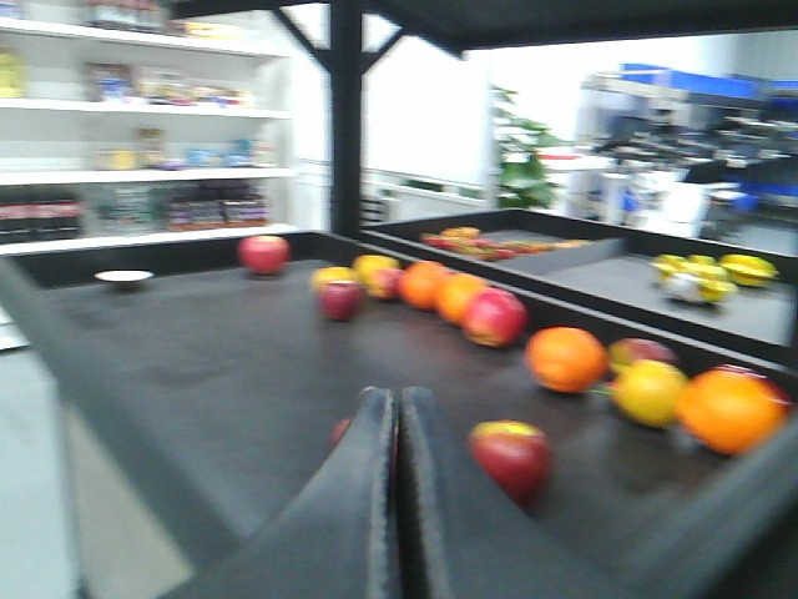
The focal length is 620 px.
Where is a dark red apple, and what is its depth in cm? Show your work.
Pixel: (494, 321)
Edge pixels: (475, 342), (513, 296)
Apparent size = √((513 − 475)² + (342 − 296)²) = 60 px
Physical size ≈ 9.6 cm
Distance from the camera = focal length × physical size ÷ apparent size = 620 × 9.6 ÷ 60 = 99.2 cm
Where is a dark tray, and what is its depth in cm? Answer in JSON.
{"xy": [212, 377], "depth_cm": 83.9}
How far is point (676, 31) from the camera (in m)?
1.228
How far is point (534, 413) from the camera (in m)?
0.779
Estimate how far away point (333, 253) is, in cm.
150.4
